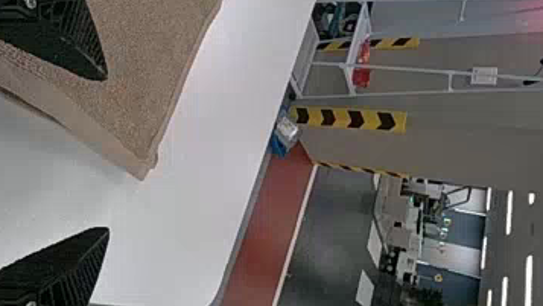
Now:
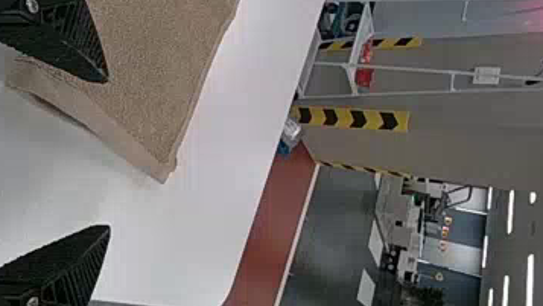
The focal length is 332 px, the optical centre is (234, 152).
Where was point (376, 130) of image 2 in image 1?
[374, 130]
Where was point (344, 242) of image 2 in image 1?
[343, 243]
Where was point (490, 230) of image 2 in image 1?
[489, 231]
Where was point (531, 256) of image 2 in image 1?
[530, 257]
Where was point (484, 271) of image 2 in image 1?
[483, 273]
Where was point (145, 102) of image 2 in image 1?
[122, 96]
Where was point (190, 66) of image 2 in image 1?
[172, 59]
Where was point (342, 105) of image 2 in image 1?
[340, 105]
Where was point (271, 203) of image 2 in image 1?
[269, 203]
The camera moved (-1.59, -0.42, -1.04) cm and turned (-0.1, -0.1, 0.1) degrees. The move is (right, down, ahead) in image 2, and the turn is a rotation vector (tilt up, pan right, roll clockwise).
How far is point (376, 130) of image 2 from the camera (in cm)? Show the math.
In image 1: (374, 130)
Lens distortion: small
Without the rotation = (374, 130) rotated by (0.1, 0.1, -0.1) degrees = (375, 129)
Disparity in x = 375 − 376 = -1 px, too small to triangulate
Depth by eye ≈ 220.1 cm
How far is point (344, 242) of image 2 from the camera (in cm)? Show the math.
In image 1: (343, 243)
Lens distortion: small
Without the rotation = (343, 243) rotated by (0.1, 0.1, -0.1) degrees = (344, 242)
Disparity in x = 344 − 344 = 0 px, too small to triangulate
Depth by eye ≈ 445.9 cm
